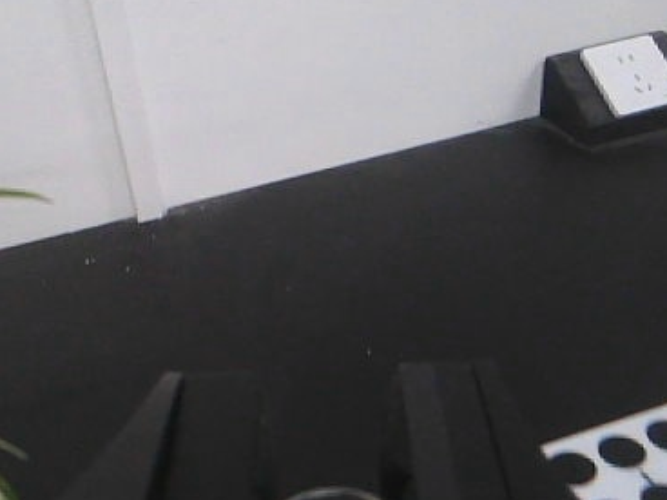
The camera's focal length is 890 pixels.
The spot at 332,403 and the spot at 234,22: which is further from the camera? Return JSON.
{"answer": "spot at 234,22"}

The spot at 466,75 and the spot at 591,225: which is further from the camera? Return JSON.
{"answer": "spot at 466,75"}

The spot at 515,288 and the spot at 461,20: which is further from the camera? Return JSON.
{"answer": "spot at 461,20"}

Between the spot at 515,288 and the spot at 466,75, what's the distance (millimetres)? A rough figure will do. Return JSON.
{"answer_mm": 285}

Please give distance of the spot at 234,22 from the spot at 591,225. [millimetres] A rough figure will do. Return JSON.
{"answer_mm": 366}

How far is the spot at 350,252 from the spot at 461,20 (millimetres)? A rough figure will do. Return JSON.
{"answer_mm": 274}

